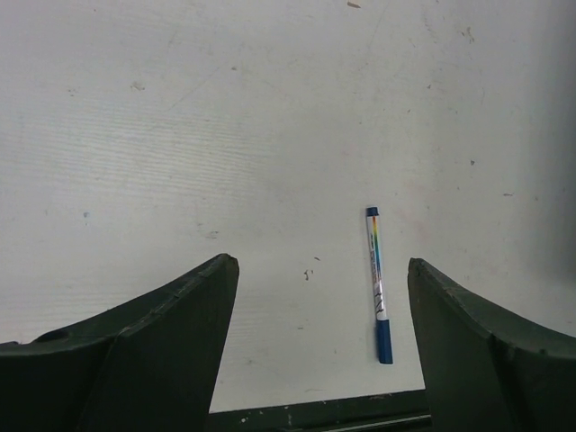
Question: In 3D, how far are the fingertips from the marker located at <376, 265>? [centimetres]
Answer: Approximately 20.6 cm

